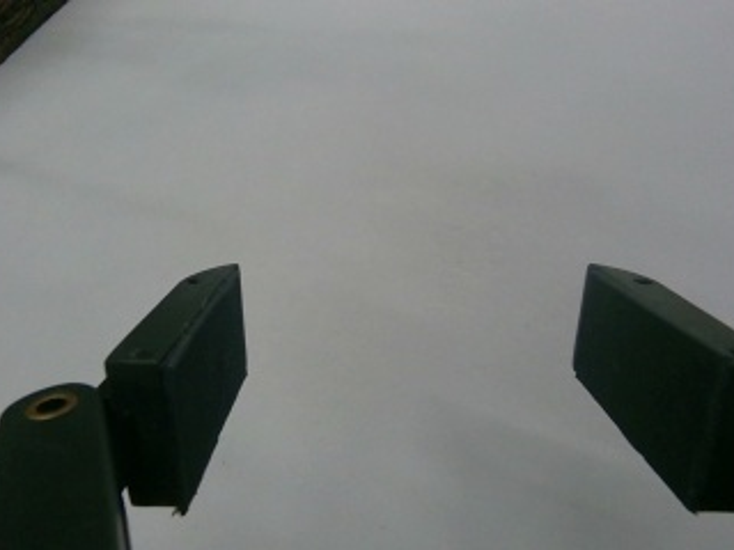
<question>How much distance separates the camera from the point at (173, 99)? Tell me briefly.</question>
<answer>Along the camera's viewing axis, the point at (173, 99) is 28.3 cm out.</answer>
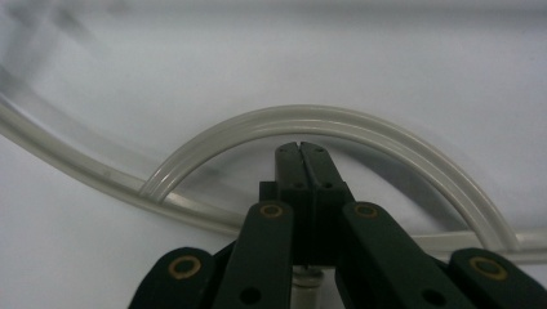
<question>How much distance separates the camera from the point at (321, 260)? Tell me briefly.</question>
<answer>Along the camera's viewing axis, the point at (321, 260) is 7.5 cm out.</answer>
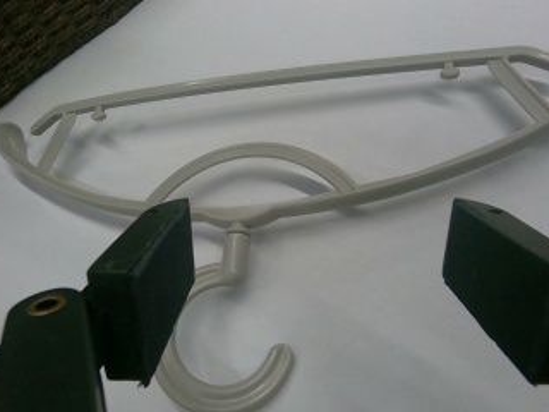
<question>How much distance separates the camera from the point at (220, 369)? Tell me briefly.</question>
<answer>Along the camera's viewing axis, the point at (220, 369) is 17.1 cm out.</answer>
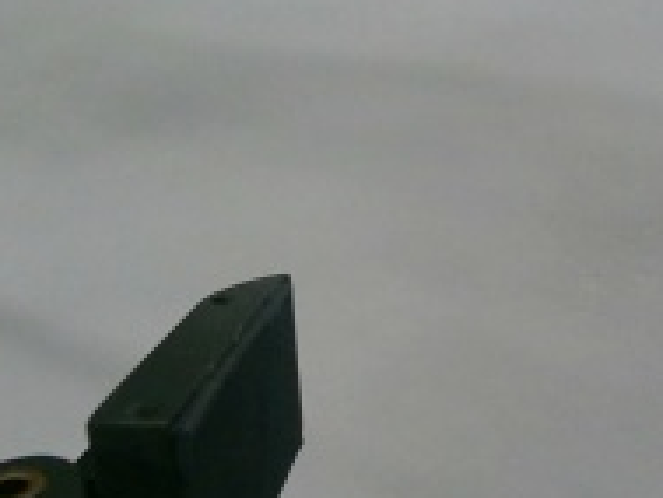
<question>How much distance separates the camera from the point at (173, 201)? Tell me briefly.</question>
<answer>Along the camera's viewing axis, the point at (173, 201) is 25.9 cm out.</answer>
